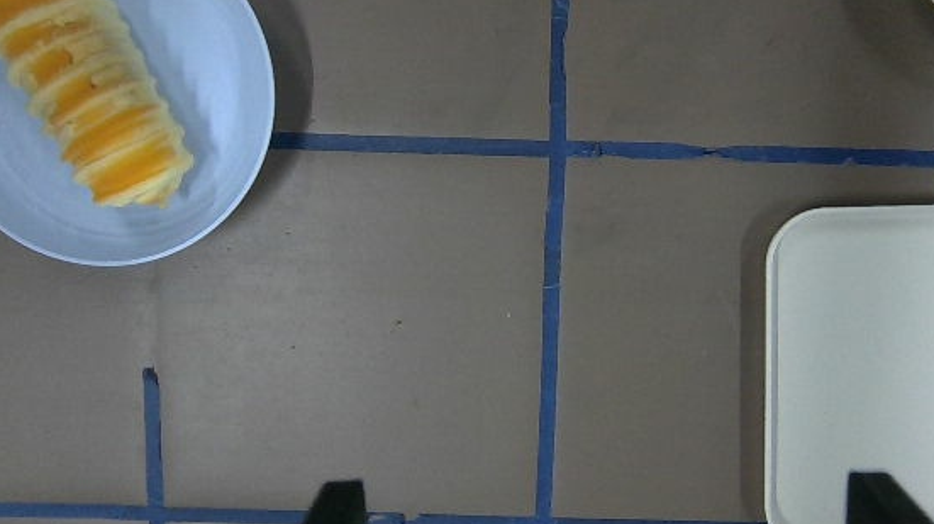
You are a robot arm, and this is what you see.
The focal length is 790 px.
Along the tool axis, the bread at pixel (90, 75) sits beyond the tool tip by 275mm.
Measured sideways from the fingers, the position of the bread at pixel (90, 75) is 256mm to the left.
According to the wrist camera, the bread at pixel (90, 75) sits relative to the claw's center line at 100mm up.
